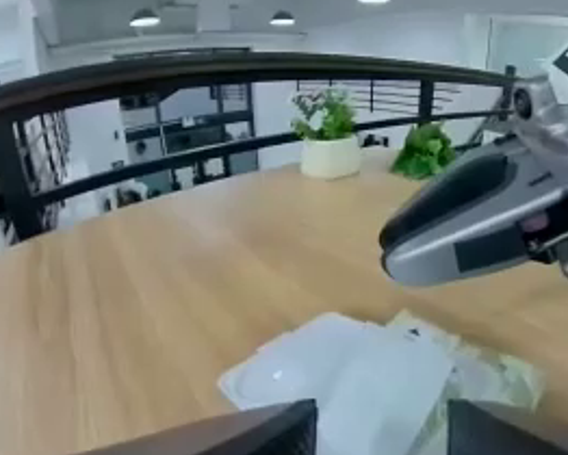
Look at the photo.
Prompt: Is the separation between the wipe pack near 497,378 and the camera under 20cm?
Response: Yes

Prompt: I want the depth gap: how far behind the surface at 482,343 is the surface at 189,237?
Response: 25.2cm

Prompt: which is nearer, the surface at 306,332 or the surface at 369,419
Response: The surface at 369,419

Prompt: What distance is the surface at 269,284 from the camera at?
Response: 34.9cm

